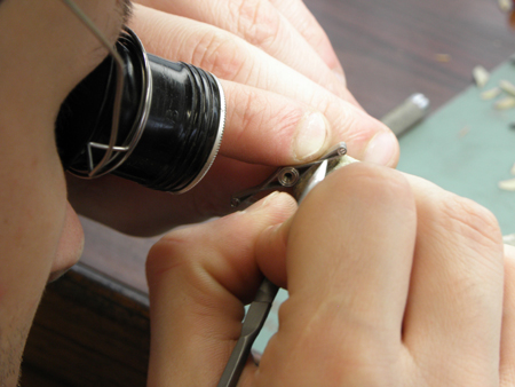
> Does the black jeweler's loupe at x=144, y=120 measure wider than 93 mm across?
no
> How much does the metal loupe rim at x=214, y=143 measure along its longest side? Reply in plain English.
At full length, the metal loupe rim at x=214, y=143 measures close to 31 mm.
> What is the distance between the camera and the metal loupe rim at x=214, y=143? Reply in plain English.
The z-distance from the camera to the metal loupe rim at x=214, y=143 is 194 mm.
